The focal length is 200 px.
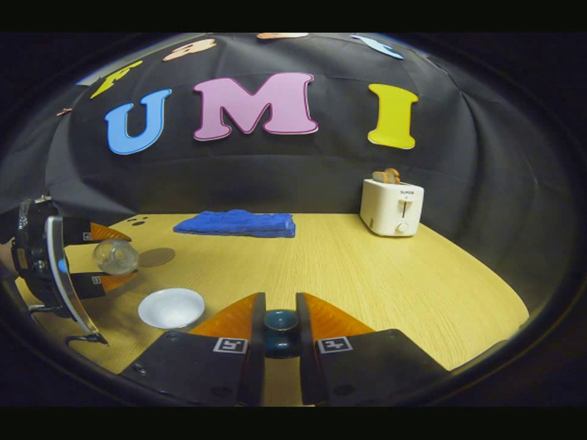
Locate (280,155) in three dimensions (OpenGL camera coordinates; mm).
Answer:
(-39, 231, -585)

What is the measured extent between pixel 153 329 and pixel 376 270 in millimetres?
375

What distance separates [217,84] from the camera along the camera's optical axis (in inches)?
18.34

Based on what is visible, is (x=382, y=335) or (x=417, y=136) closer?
(x=382, y=335)

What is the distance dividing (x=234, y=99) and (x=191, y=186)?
38.4cm

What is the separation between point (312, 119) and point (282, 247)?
43.6 centimetres

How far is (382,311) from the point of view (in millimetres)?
221

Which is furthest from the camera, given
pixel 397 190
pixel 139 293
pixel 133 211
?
pixel 133 211

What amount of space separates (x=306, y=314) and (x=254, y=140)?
59.0 cm

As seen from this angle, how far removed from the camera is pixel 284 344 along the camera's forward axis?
91 mm

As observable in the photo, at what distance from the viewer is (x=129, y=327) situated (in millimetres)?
156

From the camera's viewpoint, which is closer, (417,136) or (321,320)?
(321,320)

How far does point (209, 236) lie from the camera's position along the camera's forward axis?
50.8 cm

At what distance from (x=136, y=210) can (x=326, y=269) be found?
86.1 cm

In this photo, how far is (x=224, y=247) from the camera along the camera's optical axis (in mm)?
439

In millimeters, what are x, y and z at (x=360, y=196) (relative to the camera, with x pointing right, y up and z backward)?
(229, 91, -637)

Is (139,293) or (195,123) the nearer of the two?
(139,293)

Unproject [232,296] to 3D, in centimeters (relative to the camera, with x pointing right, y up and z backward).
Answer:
(-9.1, -13.3, -26.6)

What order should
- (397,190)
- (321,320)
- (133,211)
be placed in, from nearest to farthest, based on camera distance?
(321,320), (397,190), (133,211)

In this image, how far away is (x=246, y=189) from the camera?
643 mm

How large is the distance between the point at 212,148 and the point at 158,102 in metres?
0.340

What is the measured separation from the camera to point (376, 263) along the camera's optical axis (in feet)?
1.160

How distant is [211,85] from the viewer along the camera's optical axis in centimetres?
46.7
